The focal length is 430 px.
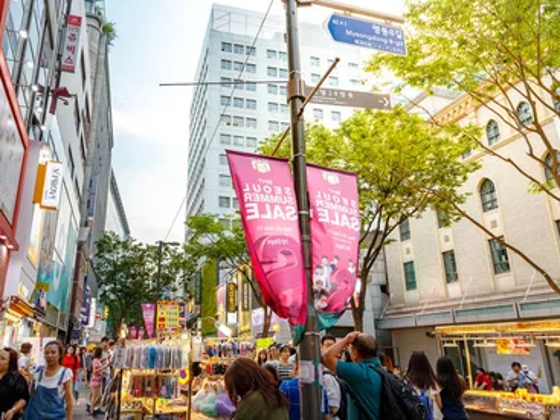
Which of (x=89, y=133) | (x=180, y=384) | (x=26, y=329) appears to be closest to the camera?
(x=180, y=384)

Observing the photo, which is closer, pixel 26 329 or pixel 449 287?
pixel 26 329

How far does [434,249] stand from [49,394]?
2426 centimetres

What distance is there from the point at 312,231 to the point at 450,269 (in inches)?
892

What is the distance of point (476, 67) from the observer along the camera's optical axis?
436 inches

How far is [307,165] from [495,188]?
21171 mm

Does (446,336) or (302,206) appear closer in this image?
(302,206)

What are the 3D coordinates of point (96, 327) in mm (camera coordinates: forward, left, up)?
(61082, 27826, -17887)

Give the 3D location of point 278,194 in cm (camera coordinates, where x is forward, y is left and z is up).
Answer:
(452, 4, 15)

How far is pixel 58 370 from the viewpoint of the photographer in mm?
5097

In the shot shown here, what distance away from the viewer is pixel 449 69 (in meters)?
10.9

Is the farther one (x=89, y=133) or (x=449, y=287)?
(x=89, y=133)

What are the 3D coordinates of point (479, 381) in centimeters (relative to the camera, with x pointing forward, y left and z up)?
(1298, -555, -488)

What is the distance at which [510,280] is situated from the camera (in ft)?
71.6

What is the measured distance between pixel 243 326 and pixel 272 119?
27.7 metres

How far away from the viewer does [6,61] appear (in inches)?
458

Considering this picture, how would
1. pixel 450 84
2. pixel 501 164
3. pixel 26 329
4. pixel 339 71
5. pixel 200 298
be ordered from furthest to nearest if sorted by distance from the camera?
1. pixel 339 71
2. pixel 200 298
3. pixel 501 164
4. pixel 26 329
5. pixel 450 84

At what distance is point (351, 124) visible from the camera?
15153 millimetres

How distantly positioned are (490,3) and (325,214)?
321 inches

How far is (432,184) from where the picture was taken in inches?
600

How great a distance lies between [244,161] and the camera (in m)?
4.52

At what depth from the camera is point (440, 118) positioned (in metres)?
26.5

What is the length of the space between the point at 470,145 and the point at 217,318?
2889 cm
